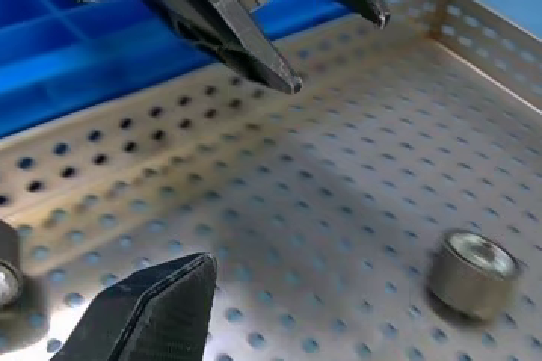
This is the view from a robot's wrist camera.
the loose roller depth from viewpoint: 10 inches.
